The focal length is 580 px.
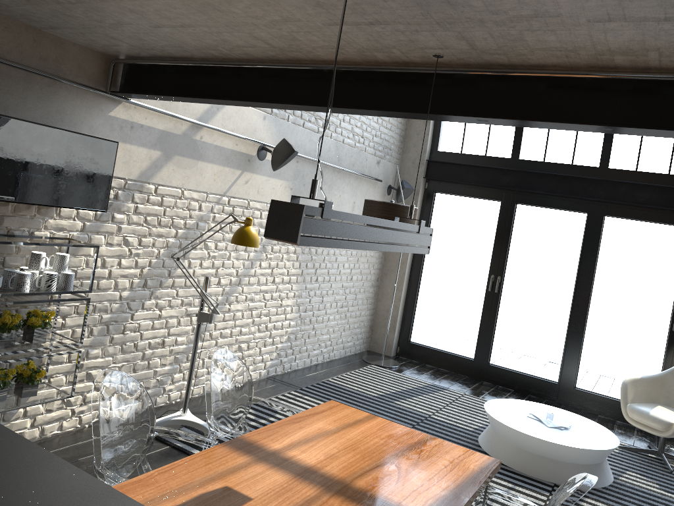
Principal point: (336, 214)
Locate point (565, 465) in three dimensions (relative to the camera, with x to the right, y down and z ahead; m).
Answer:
(1.74, 1.91, 4.45)

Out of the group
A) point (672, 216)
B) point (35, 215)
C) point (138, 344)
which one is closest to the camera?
point (35, 215)

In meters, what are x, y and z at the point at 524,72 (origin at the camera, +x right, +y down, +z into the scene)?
(0.78, -0.59, 2.42)

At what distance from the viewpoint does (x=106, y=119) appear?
3.76m

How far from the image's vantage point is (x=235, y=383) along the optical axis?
3.03 m

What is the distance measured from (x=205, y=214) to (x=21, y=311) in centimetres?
160

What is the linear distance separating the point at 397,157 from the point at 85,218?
4721mm

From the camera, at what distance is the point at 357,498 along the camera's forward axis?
210 cm

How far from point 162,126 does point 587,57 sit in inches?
116

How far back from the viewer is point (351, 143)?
6.58 metres

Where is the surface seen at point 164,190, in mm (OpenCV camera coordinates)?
(-1270, -179, 4281)

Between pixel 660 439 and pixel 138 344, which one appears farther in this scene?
pixel 660 439

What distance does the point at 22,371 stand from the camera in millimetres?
3349

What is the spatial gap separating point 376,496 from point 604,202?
18.2ft

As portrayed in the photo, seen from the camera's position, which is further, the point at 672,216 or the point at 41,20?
the point at 672,216

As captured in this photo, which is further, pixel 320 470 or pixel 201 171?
pixel 201 171

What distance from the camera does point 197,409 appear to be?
467cm

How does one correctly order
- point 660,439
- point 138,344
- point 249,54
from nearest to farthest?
1. point 249,54
2. point 138,344
3. point 660,439

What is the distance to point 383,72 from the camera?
2878 mm

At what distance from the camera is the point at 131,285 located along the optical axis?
4.15 meters

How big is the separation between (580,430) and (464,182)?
3413 millimetres

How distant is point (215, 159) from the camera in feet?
15.4

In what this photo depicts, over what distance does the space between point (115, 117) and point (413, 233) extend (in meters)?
2.37
